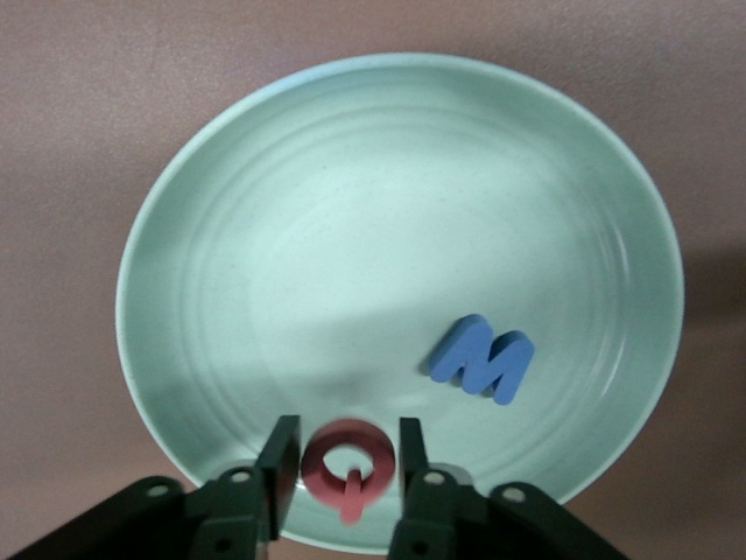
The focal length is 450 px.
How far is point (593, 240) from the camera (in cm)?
16.4
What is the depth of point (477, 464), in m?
0.209
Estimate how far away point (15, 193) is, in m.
0.163
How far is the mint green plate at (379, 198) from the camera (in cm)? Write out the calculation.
Actual size ≈ 18.5 cm
Edge pixels: (122, 259), (682, 286)
Size in pixels = sqrt((682 - 122)^2 + (286 - 259)^2) = 561 px
Distance = focal length * actual size / size in pixels = 450 * 18.5 / 561 = 14.8 cm
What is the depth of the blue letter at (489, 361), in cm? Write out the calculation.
Actual size ≈ 3.6 cm
Edge pixels: (442, 342), (524, 375)
Size in pixels = sqrt((524 - 442)^2 + (375 - 342)^2) = 88 px
Distance = focal length * actual size / size in pixels = 450 * 3.6 / 88 = 18.4 cm
